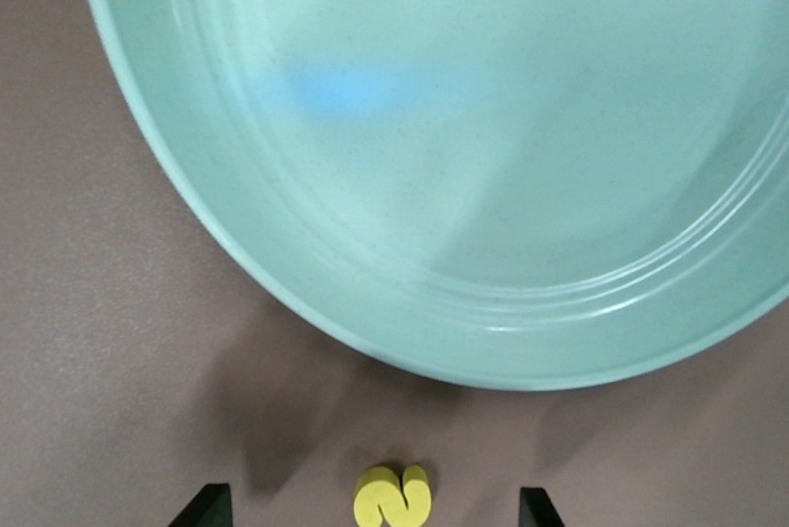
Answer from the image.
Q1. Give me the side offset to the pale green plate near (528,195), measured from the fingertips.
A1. 4.3 cm right

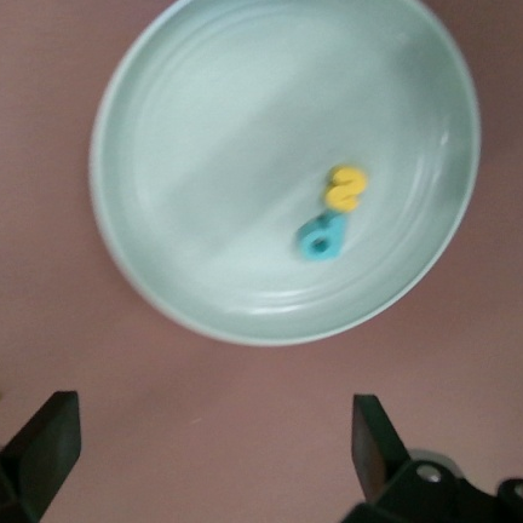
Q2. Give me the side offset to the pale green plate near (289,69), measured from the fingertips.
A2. 3.1 cm right

